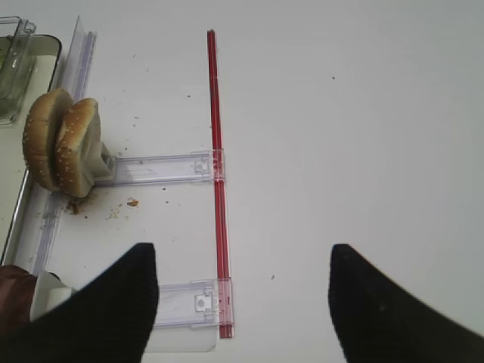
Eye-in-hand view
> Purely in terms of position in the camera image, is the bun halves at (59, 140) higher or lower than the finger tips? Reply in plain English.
In the camera image, the bun halves at (59, 140) appears higher than the finger tips.
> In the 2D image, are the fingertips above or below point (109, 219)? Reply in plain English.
In the 2D image, the fingertips are below point (109, 219).
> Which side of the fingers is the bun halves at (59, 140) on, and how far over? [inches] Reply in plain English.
Roughly 5.2 in left for the bun halves at (59, 140).
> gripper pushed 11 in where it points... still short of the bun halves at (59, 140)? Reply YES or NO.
NO.
